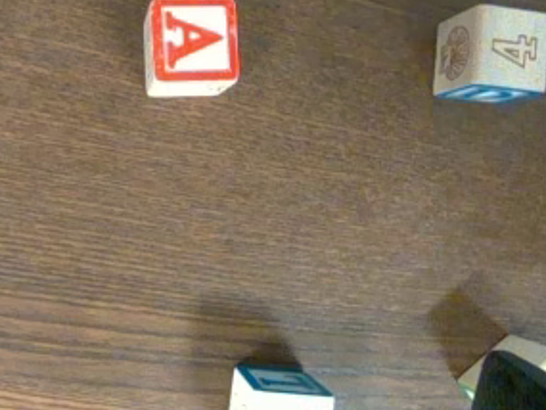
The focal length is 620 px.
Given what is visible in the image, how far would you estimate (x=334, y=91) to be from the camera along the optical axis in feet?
0.850

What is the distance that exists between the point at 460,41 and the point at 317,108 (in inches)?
2.38

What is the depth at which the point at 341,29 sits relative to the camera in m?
0.260

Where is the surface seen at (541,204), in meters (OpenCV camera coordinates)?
(0.112, -0.001, 0.285)

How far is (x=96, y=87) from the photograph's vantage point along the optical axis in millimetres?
232

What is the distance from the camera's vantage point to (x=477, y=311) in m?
0.277

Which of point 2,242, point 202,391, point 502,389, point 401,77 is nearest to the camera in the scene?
point 502,389

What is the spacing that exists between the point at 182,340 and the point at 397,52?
0.147 metres

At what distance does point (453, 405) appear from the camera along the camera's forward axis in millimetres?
275

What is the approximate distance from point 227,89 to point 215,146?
0.077 feet

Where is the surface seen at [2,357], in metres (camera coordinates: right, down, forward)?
(-0.101, 0.057, 0.224)

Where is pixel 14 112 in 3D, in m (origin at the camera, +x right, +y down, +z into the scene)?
(-0.098, -0.035, 0.224)

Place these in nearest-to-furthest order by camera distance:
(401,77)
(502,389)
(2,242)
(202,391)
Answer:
(502,389), (2,242), (202,391), (401,77)

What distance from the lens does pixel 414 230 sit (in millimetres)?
269

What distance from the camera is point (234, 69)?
0.217 meters

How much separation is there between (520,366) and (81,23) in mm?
196

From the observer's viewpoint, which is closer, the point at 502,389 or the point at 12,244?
the point at 502,389

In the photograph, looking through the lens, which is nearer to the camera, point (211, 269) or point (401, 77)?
point (211, 269)

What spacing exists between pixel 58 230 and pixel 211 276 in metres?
0.062

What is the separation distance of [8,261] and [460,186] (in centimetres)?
18.6

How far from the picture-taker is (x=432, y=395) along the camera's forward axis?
0.272m

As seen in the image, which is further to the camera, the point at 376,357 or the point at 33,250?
the point at 376,357

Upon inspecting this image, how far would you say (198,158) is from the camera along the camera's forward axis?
9.59 inches
